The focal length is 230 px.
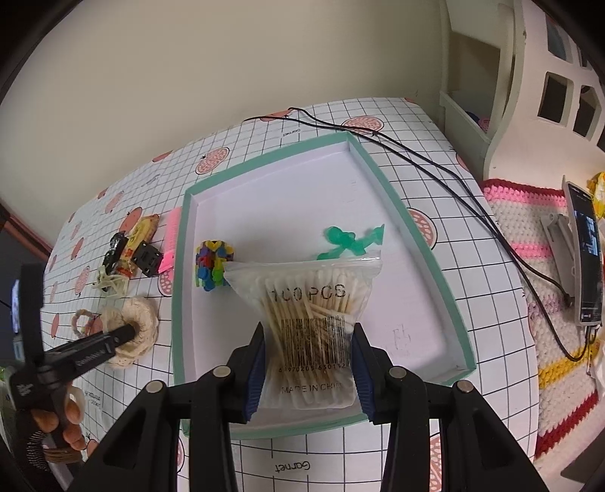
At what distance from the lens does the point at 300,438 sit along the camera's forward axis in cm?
14.9

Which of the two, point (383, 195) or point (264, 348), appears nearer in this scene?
point (264, 348)

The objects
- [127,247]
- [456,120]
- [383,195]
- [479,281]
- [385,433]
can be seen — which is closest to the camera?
[385,433]

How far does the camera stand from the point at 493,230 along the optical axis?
0.601ft

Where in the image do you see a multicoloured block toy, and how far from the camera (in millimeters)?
(214, 271), 200 millimeters

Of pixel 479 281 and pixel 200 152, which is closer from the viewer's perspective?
pixel 479 281

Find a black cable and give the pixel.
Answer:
(463, 184)

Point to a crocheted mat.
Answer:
(528, 222)

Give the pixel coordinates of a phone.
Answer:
(584, 257)

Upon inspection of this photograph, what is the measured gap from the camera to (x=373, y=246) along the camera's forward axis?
0.207m

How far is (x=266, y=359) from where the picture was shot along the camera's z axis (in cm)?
10.9

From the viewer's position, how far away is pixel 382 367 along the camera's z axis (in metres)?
0.081

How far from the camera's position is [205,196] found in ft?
0.954

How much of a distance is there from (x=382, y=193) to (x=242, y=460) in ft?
0.941

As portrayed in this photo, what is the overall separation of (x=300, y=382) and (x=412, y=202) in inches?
8.24

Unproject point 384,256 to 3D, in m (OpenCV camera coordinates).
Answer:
(0.070, -0.009, 0.202)

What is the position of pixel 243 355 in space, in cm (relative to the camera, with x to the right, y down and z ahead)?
(-2.6, 3.6, 8.9)

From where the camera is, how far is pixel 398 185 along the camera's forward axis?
0.783 feet

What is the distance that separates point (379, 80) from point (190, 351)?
556 mm

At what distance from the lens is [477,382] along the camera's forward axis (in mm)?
135

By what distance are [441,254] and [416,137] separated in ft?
0.645
